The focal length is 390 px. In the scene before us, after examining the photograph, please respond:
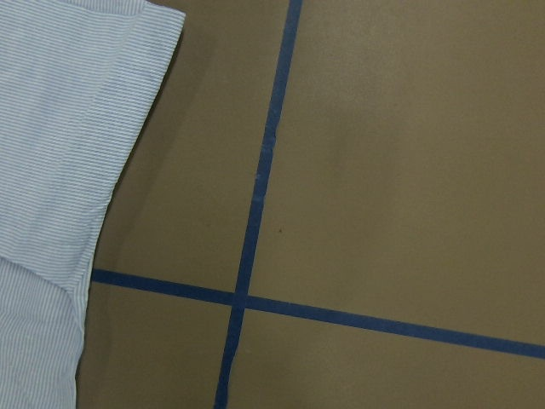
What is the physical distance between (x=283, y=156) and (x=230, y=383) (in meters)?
0.17

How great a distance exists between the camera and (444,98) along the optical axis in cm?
30.0

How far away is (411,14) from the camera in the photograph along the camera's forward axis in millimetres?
301

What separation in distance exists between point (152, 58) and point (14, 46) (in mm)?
110

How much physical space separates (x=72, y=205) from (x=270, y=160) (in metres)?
0.15

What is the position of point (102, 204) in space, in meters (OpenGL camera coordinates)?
(-0.124, -0.001, -0.285)

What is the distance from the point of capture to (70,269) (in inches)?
11.15

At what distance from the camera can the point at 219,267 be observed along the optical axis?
0.29 m

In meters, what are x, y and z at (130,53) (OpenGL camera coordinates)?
(-0.103, 0.108, -0.284)

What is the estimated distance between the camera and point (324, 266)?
0.970 feet

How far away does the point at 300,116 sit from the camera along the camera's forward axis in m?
0.30

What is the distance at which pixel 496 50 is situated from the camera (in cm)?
30.1

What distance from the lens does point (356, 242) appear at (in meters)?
0.30

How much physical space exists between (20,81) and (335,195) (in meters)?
0.25

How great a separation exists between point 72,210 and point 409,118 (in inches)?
10.18

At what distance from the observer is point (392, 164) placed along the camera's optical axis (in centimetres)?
29.8

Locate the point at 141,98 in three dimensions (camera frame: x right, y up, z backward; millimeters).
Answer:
(-96, 76, -286)

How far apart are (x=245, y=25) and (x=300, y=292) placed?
206mm
